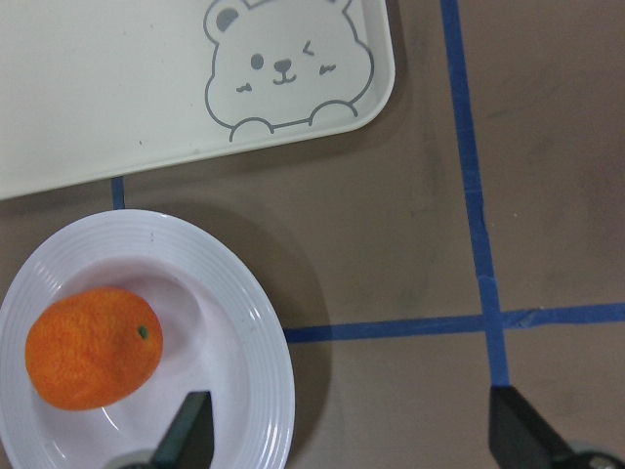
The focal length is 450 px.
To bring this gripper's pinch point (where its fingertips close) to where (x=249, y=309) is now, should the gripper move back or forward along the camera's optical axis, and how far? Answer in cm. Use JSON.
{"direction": "forward", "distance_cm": 10.8}

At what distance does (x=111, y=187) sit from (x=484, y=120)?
0.845 ft

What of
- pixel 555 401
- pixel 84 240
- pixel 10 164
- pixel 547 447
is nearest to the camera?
pixel 547 447

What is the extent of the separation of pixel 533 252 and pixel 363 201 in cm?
10.1

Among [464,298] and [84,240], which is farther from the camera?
[84,240]

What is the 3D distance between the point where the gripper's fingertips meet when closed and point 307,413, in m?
0.142

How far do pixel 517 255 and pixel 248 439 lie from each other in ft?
0.631

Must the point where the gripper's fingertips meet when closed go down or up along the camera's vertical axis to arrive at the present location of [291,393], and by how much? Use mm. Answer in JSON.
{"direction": "down", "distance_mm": 33}

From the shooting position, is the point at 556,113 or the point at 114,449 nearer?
the point at 556,113

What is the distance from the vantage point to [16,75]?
1.151 feet

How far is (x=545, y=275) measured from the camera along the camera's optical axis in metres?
0.255

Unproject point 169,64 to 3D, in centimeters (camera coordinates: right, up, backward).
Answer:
(-10.1, 11.8, -31.6)

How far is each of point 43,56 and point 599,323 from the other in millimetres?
418

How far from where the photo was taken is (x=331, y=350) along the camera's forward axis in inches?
11.25

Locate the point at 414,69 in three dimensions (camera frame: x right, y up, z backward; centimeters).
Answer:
(6.0, 10.0, -27.5)

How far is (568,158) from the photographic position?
25.2 centimetres

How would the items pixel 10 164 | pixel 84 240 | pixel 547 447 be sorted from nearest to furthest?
1. pixel 547 447
2. pixel 84 240
3. pixel 10 164

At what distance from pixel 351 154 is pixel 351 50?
0.065 meters

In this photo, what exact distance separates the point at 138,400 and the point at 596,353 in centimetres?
28.9

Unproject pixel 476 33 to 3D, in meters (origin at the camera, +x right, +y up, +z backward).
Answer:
(0.095, 0.118, -0.266)

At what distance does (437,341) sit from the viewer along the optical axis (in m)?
0.269

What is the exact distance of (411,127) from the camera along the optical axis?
10.82 inches

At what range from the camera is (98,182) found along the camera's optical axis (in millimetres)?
334

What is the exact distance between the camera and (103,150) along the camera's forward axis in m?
0.329

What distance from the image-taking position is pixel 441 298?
10.60 inches

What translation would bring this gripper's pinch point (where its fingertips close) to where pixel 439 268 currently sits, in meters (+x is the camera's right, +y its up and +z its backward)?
(0.063, 0.038, -0.109)

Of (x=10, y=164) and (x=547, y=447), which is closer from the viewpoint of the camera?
(x=547, y=447)
